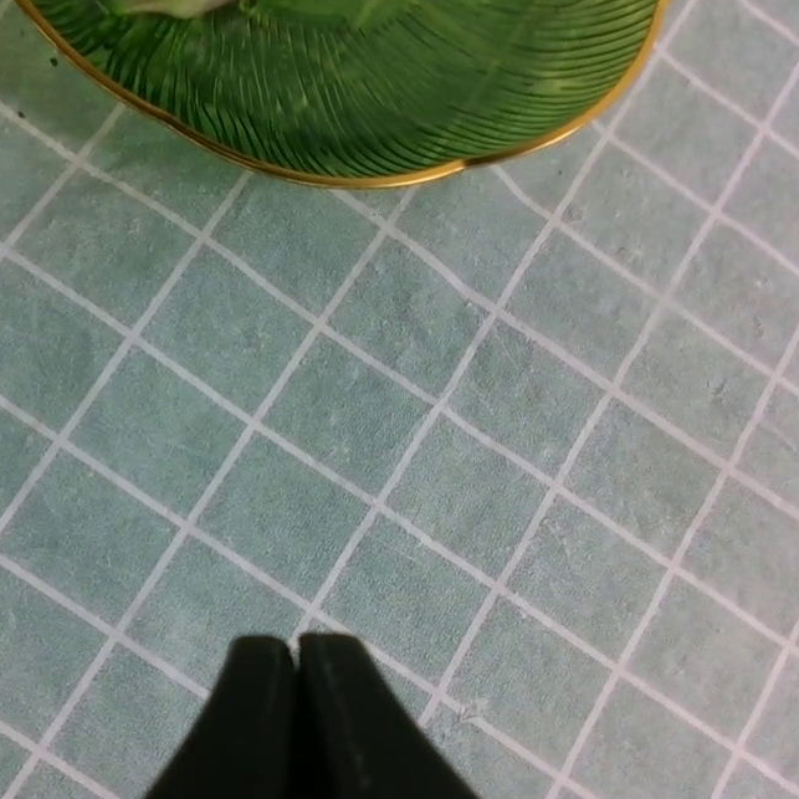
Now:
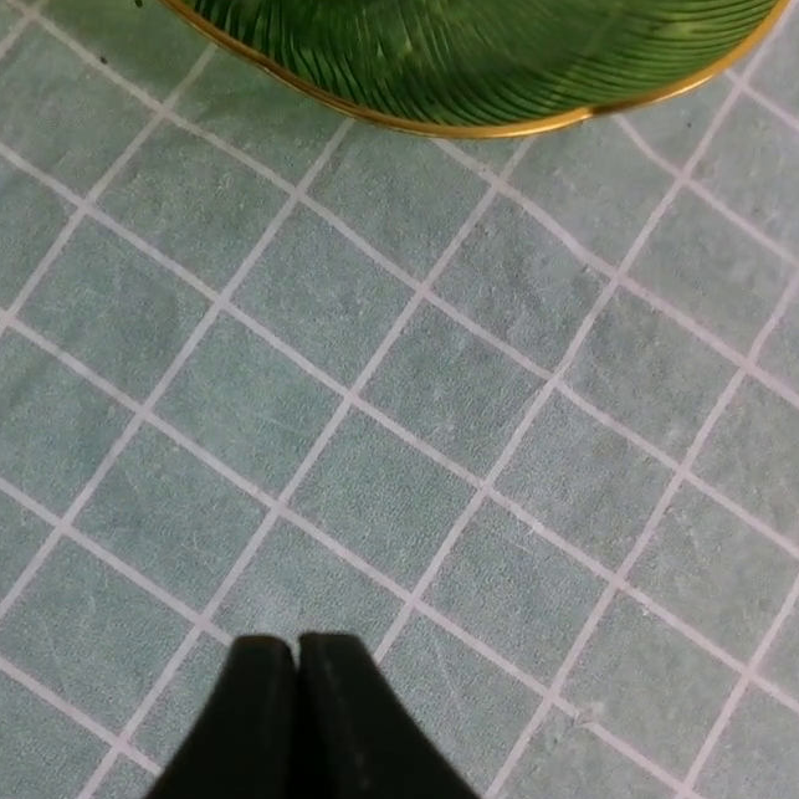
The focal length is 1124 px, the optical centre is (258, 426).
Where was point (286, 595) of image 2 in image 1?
[195, 608]
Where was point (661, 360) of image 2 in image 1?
[536, 386]
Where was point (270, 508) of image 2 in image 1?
[179, 527]
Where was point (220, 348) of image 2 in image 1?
[131, 380]
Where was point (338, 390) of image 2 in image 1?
[242, 417]
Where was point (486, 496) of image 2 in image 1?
[379, 512]
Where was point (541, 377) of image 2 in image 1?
[427, 402]
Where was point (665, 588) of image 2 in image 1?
[541, 593]
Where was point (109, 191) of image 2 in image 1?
[27, 236]
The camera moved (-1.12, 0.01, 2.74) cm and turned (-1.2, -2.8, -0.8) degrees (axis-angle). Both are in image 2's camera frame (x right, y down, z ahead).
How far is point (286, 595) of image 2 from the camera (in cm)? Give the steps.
Same point in image 1: (195, 608)
Lens distortion: small
Without the rotation = (195, 608) rotated by (1.2, 2.8, 0.8) degrees = (248, 583)
Shift in x = 248 − 286 = -38 px
Pixels from centre = 248 − 258 = -10 px
Depth = (focal length × move right − pixels from centre × move ahead) / shift = (1124 × (-1.12) − (-10) × 2.74) / (-38) = (-1258.88 − (-27.4)) / (-38) = -1231.48 / (-38) = 32.4 cm
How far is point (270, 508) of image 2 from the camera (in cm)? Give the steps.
Same point in image 1: (179, 527)
Lens distortion: small
Without the rotation = (179, 527) rotated by (1.2, 2.8, 0.8) degrees = (233, 502)
Shift in x = 233 − 270 = -37 px
Pixels from centre = 233 − 258 = -25 px
Depth = (focal length × move right − pixels from centre × move ahead) / shift = (1124 × (-1.12) − (-25) × 2.74) / (-37) = (-1258.88 − (-68.5)) / (-37) = -1190.38 / (-37) = 32.2 cm
